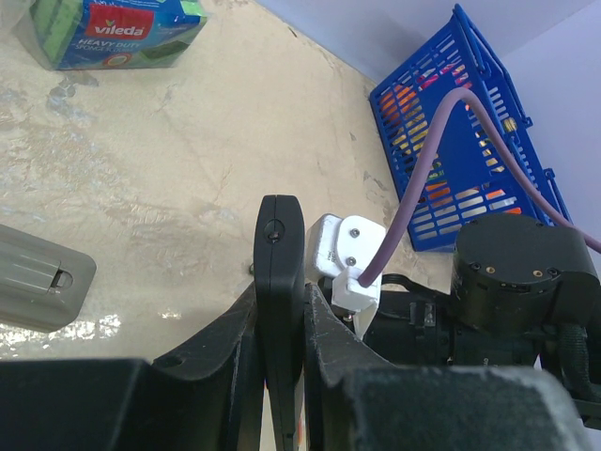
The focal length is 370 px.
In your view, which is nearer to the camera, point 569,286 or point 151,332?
point 569,286

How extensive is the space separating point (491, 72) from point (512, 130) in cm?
15.1

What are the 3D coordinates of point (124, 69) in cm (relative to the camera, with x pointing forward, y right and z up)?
(33.2, -16.7, 14.6)

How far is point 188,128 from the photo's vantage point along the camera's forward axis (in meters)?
0.366

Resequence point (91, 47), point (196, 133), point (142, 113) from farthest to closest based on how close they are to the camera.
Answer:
point (196, 133)
point (142, 113)
point (91, 47)

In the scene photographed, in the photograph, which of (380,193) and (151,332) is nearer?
(151,332)

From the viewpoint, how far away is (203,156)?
36.8cm

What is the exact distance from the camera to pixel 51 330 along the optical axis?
227mm

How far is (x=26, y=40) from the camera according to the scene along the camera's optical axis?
0.911 ft

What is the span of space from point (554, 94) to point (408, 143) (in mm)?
371

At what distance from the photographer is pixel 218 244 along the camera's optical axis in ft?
1.131

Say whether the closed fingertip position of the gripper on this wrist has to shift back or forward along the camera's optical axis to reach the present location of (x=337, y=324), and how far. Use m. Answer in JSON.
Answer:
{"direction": "back", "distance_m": 0.051}

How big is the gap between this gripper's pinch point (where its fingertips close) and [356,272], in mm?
63

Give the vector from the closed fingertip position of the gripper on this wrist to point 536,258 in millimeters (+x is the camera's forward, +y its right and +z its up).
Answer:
(42, 129, 8)

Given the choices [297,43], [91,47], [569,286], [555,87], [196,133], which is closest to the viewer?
[569,286]

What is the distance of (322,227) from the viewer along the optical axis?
0.704 feet

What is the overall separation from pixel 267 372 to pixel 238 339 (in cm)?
3.0

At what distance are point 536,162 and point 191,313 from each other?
723 mm

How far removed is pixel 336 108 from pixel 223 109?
25.2 centimetres

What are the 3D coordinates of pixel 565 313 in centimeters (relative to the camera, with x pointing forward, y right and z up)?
(20.3, 14.5, -4.8)

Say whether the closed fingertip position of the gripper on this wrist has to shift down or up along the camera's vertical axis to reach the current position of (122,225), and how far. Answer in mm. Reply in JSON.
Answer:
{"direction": "up", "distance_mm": 26}

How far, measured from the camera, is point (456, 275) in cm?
21.2

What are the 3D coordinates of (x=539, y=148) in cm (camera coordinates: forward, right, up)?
(75.6, 48.7, 16.6)

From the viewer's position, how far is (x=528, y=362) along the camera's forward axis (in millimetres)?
230

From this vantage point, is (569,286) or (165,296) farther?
(165,296)

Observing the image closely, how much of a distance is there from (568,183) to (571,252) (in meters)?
0.651

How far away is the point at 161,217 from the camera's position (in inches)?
12.28
